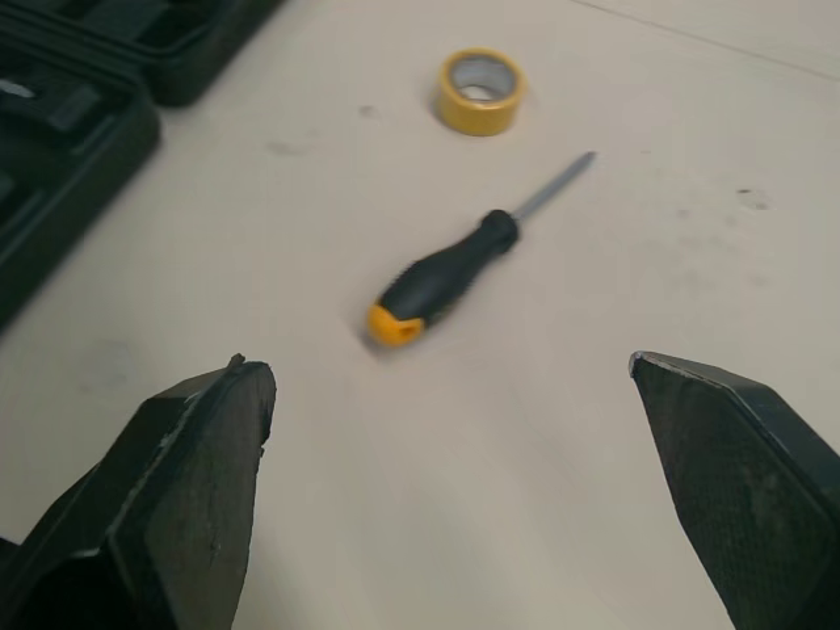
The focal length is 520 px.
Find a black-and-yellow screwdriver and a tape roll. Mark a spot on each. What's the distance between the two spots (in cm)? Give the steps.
Black-and-yellow screwdriver: at (429, 288), depth ≈ 21.3 cm
Tape roll: at (482, 84), depth ≈ 28.7 cm
Offset across the image ≈ 12.1 cm
Depth offset = 28.7 − 21.3 = 7.4 cm
Total distance = √(offset across the image² + depth offset²) = √(12.1² + 7.4²) = 14.2 cm
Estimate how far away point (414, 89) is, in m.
0.287
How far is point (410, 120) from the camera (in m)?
0.277
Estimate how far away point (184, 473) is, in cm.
6.1
